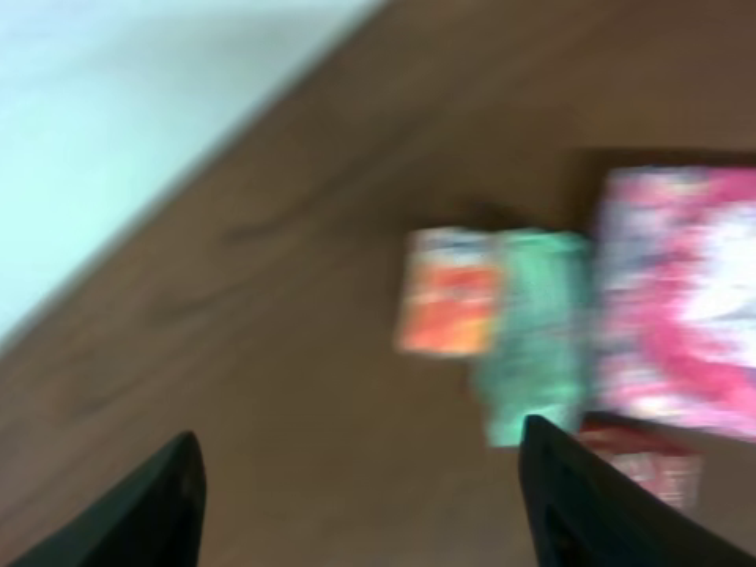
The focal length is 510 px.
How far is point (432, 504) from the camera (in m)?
0.30
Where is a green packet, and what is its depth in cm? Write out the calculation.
Location: (529, 380)
Opposite edges: (493, 338), (585, 338)
Span in the image = 585 - 493 = 92 px
Real span ≈ 4.6 cm
Distance from the camera = focal length × real span / span in the image = 510 × 4.6 / 92 = 25.5 cm
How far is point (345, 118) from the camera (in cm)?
38.4
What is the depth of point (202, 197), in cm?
39.9
